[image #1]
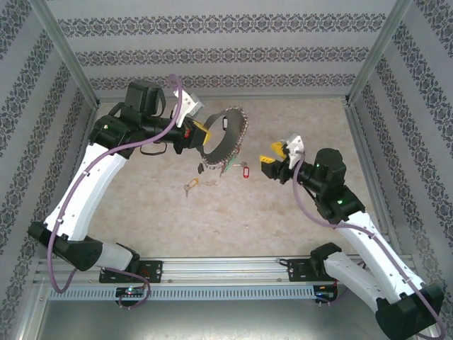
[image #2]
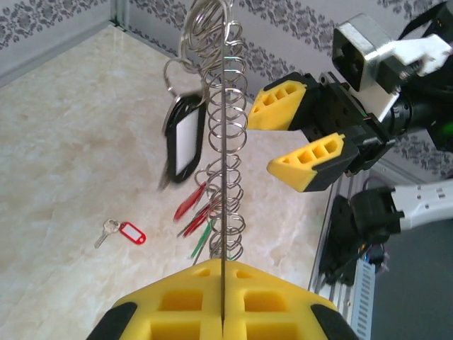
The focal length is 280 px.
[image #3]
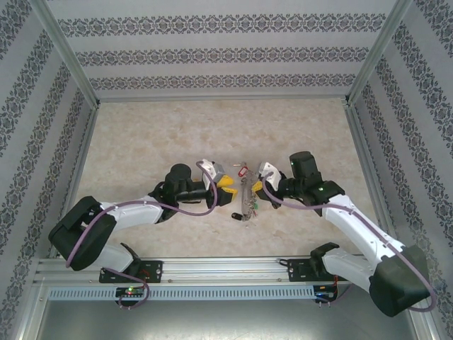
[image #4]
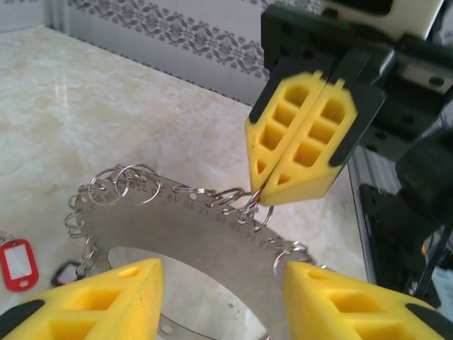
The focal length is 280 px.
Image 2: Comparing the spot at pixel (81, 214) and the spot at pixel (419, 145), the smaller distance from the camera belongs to the spot at pixel (81, 214).
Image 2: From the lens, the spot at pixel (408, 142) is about 71.1 cm away.
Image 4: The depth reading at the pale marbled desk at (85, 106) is 42.5 cm.
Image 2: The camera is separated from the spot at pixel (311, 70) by 69.3 cm.
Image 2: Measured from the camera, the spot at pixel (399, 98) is 26.2 cm away.
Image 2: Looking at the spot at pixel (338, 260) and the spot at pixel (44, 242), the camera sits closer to the spot at pixel (44, 242).
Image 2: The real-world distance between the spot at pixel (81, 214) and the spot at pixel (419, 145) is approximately 78.9 cm.
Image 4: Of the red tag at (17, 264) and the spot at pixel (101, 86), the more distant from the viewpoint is the spot at pixel (101, 86).
